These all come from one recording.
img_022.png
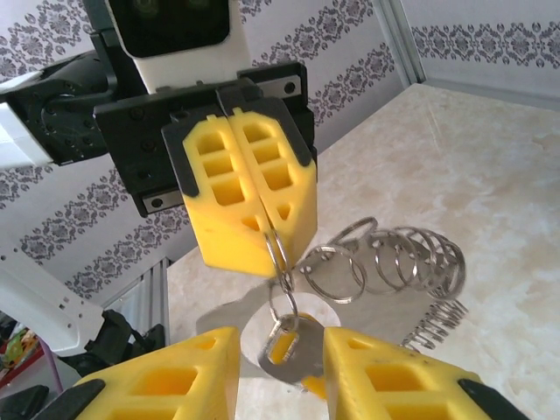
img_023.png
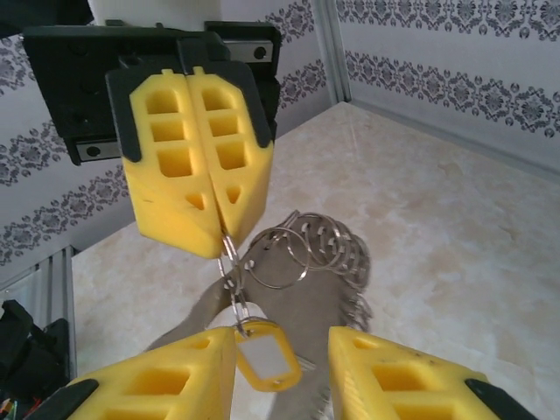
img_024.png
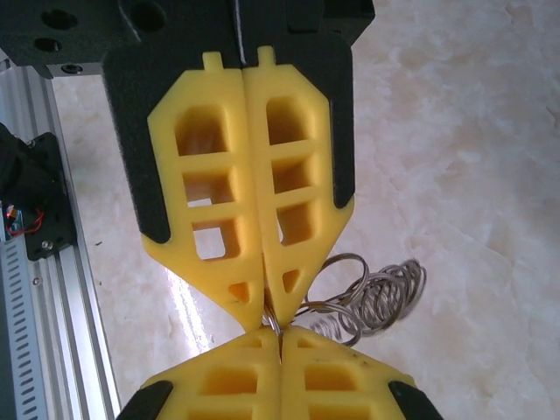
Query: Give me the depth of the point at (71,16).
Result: 76 mm
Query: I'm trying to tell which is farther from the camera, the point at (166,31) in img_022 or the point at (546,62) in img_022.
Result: the point at (546,62) in img_022
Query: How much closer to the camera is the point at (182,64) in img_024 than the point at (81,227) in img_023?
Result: 665 mm
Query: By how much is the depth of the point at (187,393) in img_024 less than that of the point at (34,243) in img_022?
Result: 666 mm
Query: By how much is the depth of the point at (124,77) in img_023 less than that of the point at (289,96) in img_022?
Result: 62 mm
